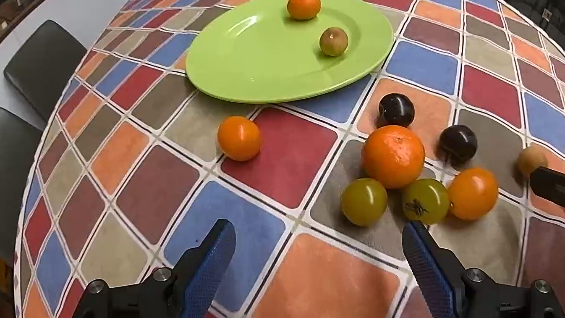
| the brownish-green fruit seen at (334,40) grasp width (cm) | 2.6 |
